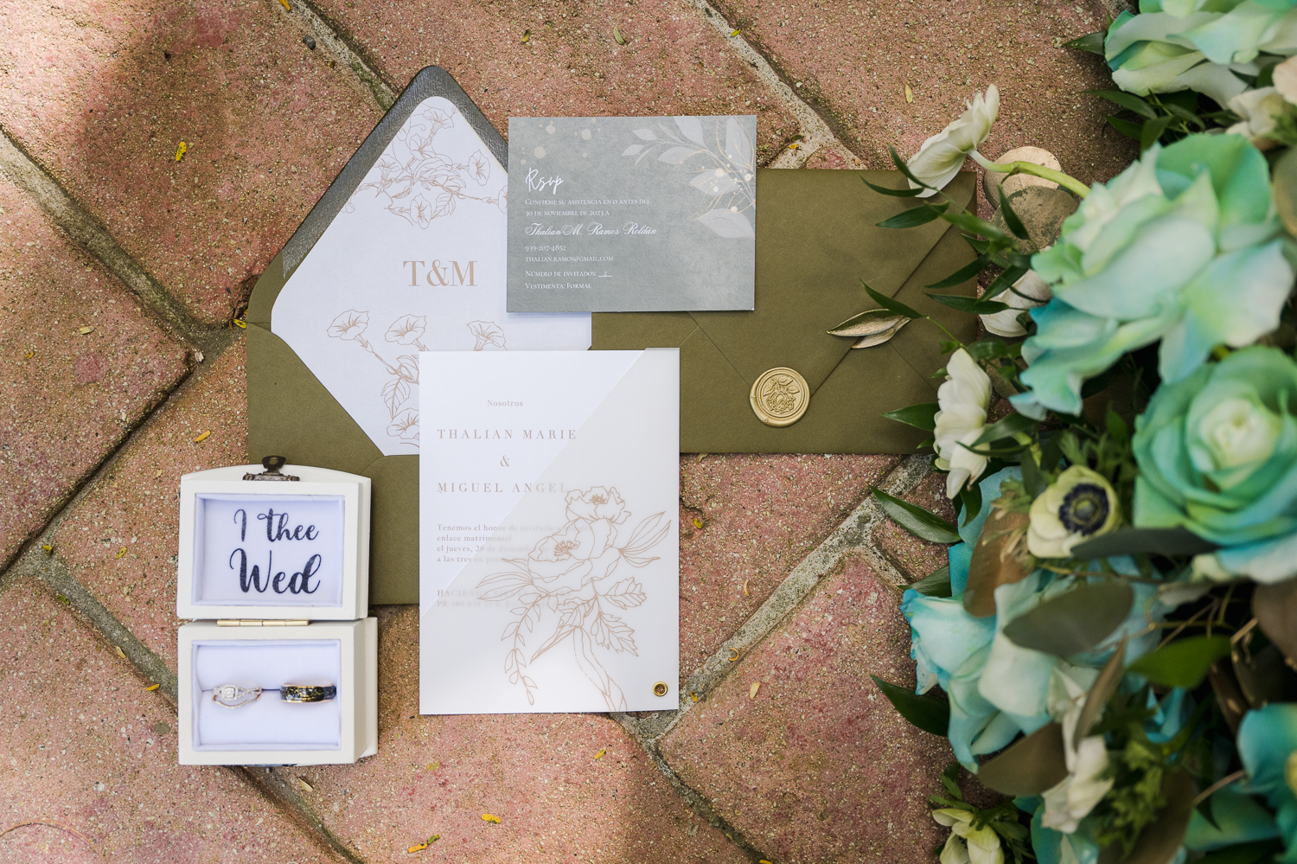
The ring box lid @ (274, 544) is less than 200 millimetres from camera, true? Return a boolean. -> False
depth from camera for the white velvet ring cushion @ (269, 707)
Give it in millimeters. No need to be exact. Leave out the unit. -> 389
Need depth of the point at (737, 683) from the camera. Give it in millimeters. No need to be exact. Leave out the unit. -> 405
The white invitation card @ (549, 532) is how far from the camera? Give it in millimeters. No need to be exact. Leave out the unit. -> 408
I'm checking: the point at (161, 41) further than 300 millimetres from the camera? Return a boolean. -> True
